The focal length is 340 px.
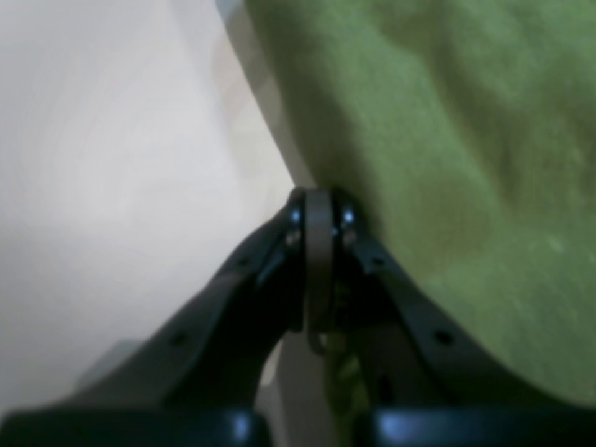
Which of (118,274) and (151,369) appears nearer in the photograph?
(151,369)

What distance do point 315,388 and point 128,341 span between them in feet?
0.197

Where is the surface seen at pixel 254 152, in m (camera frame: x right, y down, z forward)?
(-0.014, -0.023, 0.110)

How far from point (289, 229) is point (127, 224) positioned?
0.049m

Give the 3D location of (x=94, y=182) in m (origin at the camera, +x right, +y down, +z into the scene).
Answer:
(-0.060, -0.012, 0.103)

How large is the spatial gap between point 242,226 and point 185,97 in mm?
43

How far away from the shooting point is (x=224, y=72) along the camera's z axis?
0.109 m

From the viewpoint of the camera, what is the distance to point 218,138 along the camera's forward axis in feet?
0.355

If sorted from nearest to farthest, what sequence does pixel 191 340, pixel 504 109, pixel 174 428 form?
pixel 174 428 → pixel 191 340 → pixel 504 109

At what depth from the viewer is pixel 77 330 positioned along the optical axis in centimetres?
10.1

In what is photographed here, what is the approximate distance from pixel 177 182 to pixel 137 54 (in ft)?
0.133

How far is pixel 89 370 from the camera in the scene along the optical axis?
100mm

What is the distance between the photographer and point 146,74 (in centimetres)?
10.5

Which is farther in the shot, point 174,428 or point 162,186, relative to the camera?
point 162,186

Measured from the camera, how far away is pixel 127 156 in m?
0.104

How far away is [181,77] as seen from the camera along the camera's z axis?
0.350 ft

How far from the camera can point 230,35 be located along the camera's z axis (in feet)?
0.359
